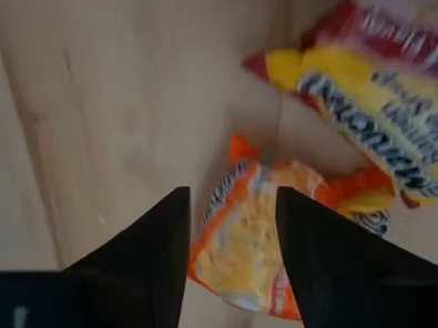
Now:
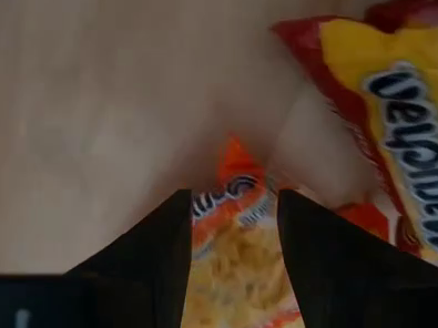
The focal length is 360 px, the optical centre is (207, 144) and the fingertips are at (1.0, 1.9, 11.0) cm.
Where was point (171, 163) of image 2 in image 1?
[212, 158]
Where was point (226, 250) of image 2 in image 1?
[248, 210]
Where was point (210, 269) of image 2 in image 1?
[240, 224]
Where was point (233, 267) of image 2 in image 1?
[254, 220]
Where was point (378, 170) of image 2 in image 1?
[345, 139]
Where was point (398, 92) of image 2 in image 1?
[320, 88]
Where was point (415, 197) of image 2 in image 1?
[376, 155]
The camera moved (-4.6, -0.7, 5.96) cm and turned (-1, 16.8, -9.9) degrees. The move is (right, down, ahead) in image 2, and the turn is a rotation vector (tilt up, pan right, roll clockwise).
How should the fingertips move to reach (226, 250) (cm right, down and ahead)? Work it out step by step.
Same point in image 1: (248, 210)
Lens distortion: small
Without the rotation = (248, 210) rotated by (1, -16.8, 9.9) degrees = (130, 201)
Parallax in x = 130 - 226 = -96 px
Pixels from centre = 130 - 207 = -77 px
Depth = (focal length × move right - pixels from centre × move ahead) / parallax = (360 × (-4.6) - (-77) × 5.96) / (-96) = (-1656 - (-458.92)) / (-96) = -1197.08 / (-96) = 12.5 cm
Right of the camera = (x - centre x) × depth / focal length = (226 - 207) × 12.5 / 360 = 0.7 cm
Down from the camera = (y - centre y) × depth / focal length = (250 - 144) × 12.5 / 360 = 3.7 cm
From the fingertips = (right, down, depth) - fingertips = (0.7, 3.7, 12.5) - (1.0, 1.9, 11.0) = (-0.3, 1.8, 1.5) cm
If I closed now, would that point be between the fingertips? no
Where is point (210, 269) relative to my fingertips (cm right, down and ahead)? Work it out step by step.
Same point in image 1: (240, 224)
Lens distortion: small
Without the rotation = (240, 224) rotated by (1, -16.8, 9.9) degrees = (120, 214)
Parallax in x = 120 - 210 = -90 px
Pixels from centre = 120 - 207 = -87 px
Depth = (focal length × move right - pixels from centre × move ahead) / parallax = (360 × (-4.6) - (-87) × 5.96) / (-90) = (-1656 - (-518.52)) / (-90) = -1137.48 / (-90) = 12.6 cm
Right of the camera = (x - centre x) × depth / focal length = (210 - 207) × 12.6 / 360 = 0.1 cm
Down from the camera = (y - centre y) × depth / focal length = (269 - 144) × 12.6 / 360 = 4.4 cm
From the fingertips = (right, down, depth) - fingertips = (0.1, 4.4, 12.6) - (1.0, 1.9, 11.0) = (-0.9, 2.5, 1.6) cm
If I closed now, would that point be between the fingertips? no
